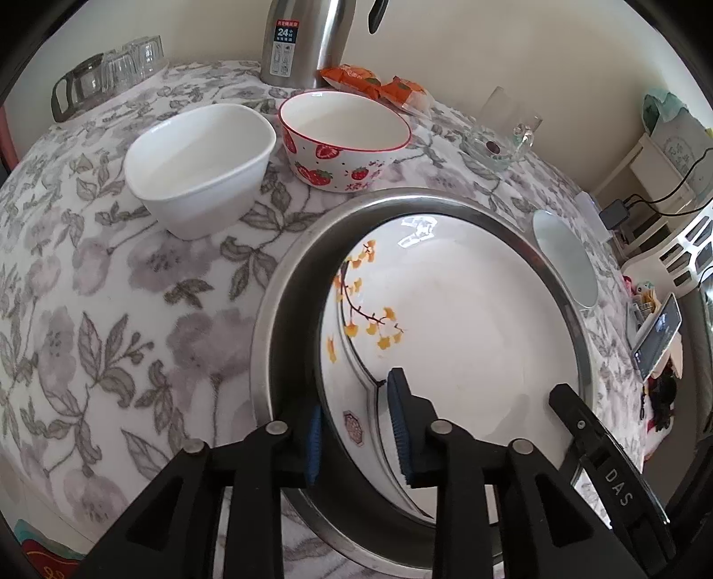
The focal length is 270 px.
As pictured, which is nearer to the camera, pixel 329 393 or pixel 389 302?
pixel 329 393

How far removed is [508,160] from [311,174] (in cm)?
29.4

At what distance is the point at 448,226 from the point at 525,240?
6.9cm

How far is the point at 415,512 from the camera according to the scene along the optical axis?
9.1 cm

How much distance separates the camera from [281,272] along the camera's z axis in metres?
0.117

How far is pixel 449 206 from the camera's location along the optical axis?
16.7 cm

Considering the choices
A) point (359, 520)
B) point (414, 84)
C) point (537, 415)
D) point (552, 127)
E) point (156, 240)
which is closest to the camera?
point (359, 520)

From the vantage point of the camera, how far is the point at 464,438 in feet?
0.224

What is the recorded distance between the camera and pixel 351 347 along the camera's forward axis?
12.8 centimetres

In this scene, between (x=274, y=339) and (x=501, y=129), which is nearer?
(x=274, y=339)

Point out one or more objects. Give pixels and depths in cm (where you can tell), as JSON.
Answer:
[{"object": "white plate", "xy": [468, 320], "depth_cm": 16.6}, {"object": "floral-covered desk", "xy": [89, 311]}, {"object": "steel pan", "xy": [285, 285], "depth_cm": 11.5}, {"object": "strawberry bowl", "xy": [343, 138], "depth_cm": 25.0}, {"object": "plain white bowl", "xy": [201, 165], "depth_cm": 19.8}]

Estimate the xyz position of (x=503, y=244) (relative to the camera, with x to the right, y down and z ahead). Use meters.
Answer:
(0.107, -0.045, 0.174)

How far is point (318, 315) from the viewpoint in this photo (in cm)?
12.1

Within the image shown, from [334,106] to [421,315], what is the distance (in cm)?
21.8

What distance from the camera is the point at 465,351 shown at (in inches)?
6.25

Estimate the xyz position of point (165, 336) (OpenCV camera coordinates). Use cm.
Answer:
(-12.2, 1.9, 14.5)

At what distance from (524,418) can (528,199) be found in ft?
1.055

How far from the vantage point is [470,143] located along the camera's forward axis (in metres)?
0.316
